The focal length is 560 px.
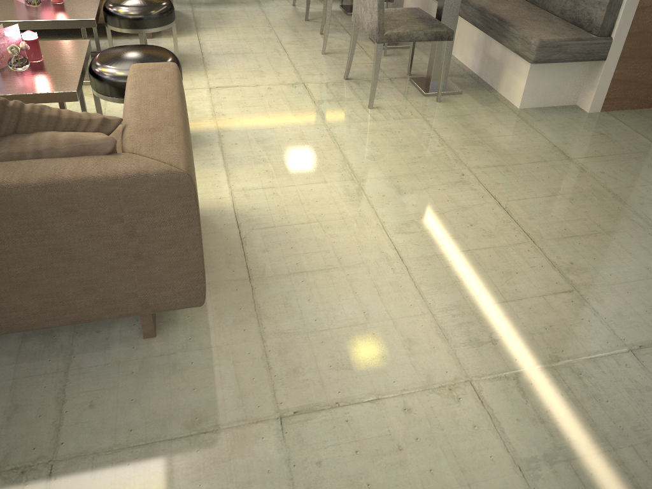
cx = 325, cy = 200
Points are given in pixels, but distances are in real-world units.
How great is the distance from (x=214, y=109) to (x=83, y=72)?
0.81 meters

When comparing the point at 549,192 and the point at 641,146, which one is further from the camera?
the point at 641,146

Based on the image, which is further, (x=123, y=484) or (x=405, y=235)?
(x=405, y=235)

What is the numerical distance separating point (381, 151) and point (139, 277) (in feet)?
5.22

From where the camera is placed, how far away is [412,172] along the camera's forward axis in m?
2.72

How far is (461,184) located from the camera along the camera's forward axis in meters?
2.66

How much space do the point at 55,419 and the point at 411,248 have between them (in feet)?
4.42

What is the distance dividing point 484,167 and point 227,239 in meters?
1.35

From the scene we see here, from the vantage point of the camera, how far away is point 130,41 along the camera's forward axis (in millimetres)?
4045

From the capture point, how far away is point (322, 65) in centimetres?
384

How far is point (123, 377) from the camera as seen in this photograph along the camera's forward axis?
5.44 feet

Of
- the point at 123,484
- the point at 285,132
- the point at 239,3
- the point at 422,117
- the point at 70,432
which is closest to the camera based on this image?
the point at 123,484

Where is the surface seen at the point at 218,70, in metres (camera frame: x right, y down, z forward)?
(-0.70, -0.85, 3.68)

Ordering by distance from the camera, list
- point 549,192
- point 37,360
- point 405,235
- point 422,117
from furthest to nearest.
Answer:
1. point 422,117
2. point 549,192
3. point 405,235
4. point 37,360

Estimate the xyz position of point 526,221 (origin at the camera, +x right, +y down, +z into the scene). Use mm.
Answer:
(867, 91, 2430)

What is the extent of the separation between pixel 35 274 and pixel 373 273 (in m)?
1.13

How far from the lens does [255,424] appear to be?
1555 millimetres

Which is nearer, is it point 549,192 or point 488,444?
point 488,444

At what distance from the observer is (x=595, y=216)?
8.17ft

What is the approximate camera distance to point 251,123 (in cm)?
307

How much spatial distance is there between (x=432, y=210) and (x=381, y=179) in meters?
0.32

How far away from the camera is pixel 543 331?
1.90 meters

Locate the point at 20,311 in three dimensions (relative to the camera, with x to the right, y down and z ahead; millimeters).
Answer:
(-847, 309, 1558)
